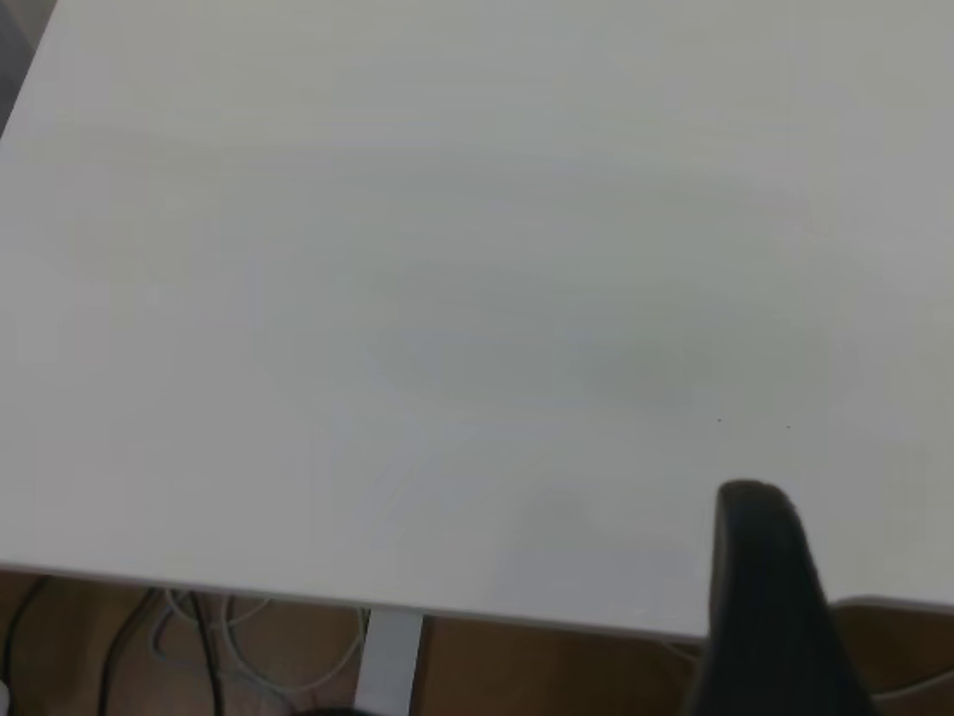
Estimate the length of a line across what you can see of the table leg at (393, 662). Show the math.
True span ≈ 7.4 cm
Edge pixels: (360, 658), (415, 666)
Apparent span = √((415 - 360)² + (666 - 658)²) = 56 px
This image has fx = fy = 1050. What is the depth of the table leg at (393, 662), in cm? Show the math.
Depth = focal length · true span / apparent span = 1050 · 7.4 / 56 = 138.8 cm
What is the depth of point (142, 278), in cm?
53.7
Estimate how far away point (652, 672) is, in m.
1.402
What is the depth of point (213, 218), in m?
0.552
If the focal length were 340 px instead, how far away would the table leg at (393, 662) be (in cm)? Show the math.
Depth = focal length · true span / apparent span = 340 · 7.4 / 56 = 44.9 cm
